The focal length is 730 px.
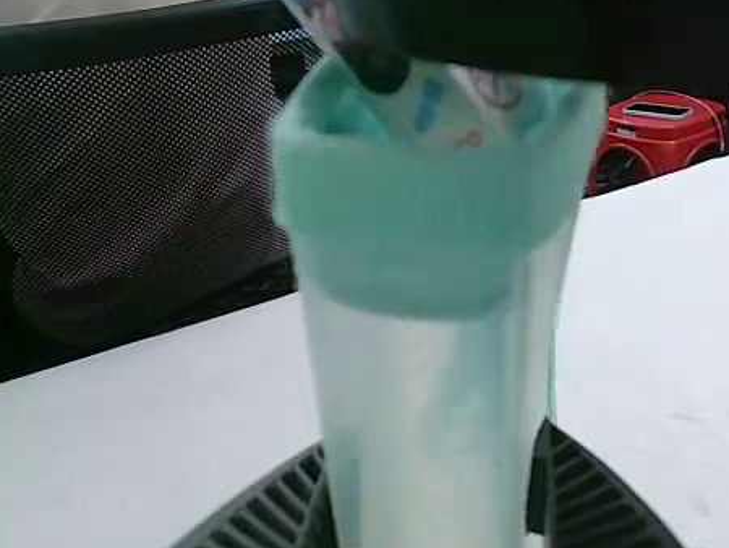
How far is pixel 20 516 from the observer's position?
36.6 centimetres

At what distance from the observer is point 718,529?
0.995 ft

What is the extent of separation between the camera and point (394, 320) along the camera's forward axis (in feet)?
0.327

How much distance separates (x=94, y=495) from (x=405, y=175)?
331mm

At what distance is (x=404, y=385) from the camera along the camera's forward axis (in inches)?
4.09

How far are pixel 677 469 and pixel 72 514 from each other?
290 millimetres

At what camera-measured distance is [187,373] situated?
0.445 m

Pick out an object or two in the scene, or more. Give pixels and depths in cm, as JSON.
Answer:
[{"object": "teal pouch", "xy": [434, 222], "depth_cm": 9.2}]

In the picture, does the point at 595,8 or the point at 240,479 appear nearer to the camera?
the point at 595,8

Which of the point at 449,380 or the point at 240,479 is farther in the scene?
the point at 240,479

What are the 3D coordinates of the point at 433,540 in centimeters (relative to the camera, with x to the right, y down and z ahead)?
(1.1, 4.3, 11.6)

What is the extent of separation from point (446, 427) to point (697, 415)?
0.307 meters

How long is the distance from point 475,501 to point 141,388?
0.362 meters

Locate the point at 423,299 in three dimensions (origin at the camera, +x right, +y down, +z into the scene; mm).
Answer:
(8, 3, 97)

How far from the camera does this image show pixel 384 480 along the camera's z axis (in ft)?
0.367

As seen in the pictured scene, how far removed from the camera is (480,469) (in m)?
0.111

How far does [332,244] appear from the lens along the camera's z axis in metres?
0.098

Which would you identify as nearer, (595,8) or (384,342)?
(595,8)
